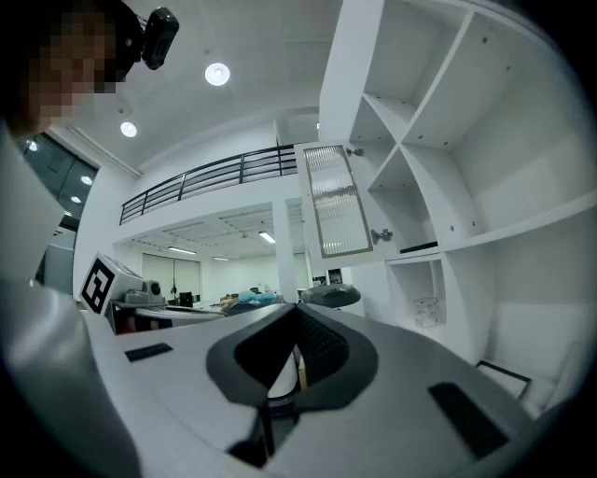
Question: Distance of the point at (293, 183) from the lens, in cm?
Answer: It's 213.9 cm away.

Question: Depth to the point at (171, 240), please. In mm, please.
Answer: That's 3351 mm.

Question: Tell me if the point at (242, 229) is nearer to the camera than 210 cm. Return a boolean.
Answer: false

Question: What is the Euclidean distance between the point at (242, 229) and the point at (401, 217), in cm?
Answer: It comes to 345.7 cm.

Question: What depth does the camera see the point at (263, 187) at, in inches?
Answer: 85.3 in, roughly.

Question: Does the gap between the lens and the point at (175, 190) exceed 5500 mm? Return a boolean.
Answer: false

